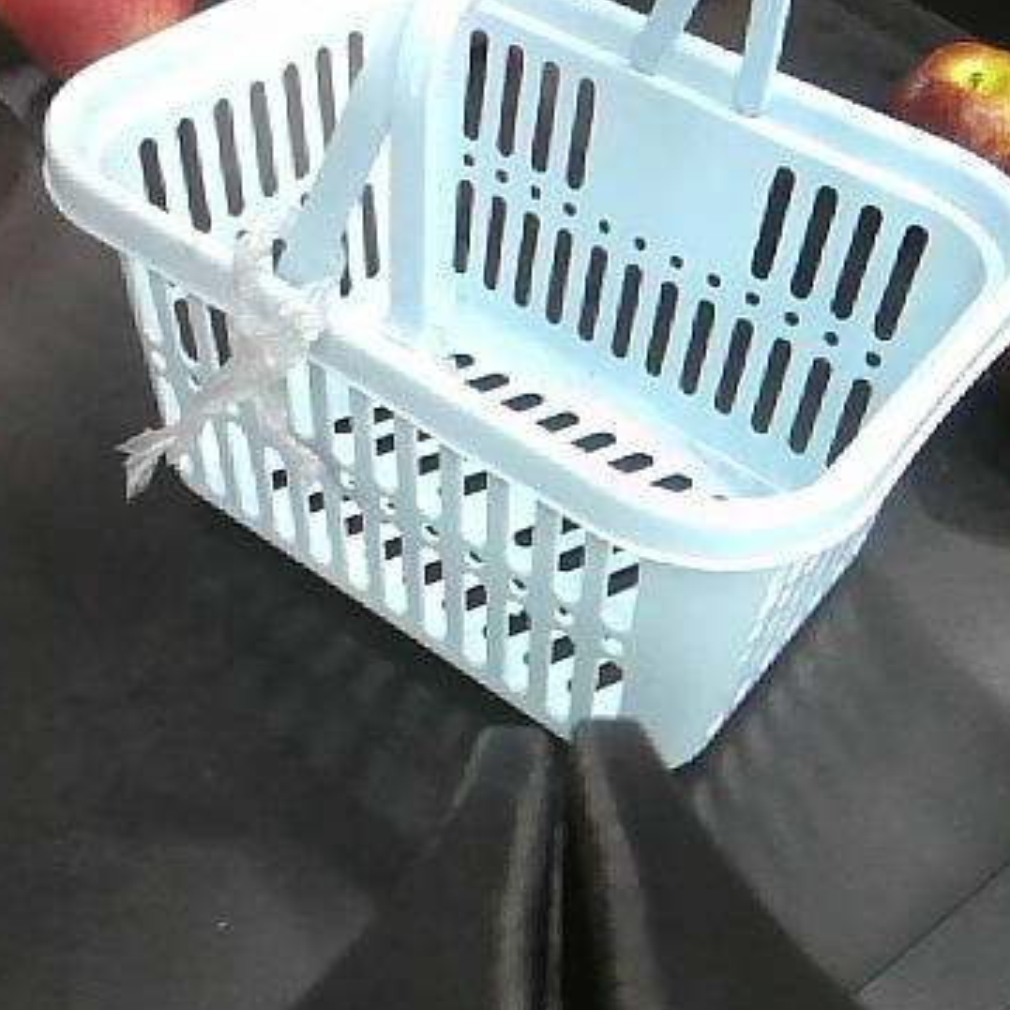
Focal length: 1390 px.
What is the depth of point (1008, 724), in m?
0.467
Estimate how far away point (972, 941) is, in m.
0.340
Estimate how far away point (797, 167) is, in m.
0.453
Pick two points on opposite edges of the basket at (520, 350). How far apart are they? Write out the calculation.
True span ~ 27.2 cm
Opposite edges: (206, 499), (954, 147)
Span in the image = sqrt((954 - 206)**2 + (499 - 147)**2) = 827 px
